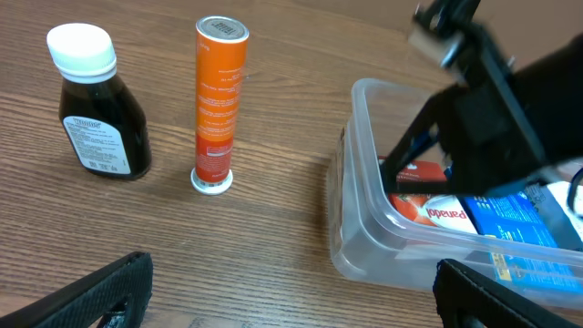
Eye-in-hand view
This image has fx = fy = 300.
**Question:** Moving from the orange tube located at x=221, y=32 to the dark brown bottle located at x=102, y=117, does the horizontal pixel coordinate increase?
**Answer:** no

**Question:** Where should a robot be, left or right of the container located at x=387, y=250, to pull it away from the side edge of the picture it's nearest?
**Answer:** left

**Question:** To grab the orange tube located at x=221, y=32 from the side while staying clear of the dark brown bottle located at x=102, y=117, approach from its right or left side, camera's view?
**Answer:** right

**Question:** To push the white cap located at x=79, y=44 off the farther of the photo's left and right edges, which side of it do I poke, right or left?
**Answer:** left

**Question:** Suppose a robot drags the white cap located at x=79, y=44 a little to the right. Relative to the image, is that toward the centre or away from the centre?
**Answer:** toward the centre

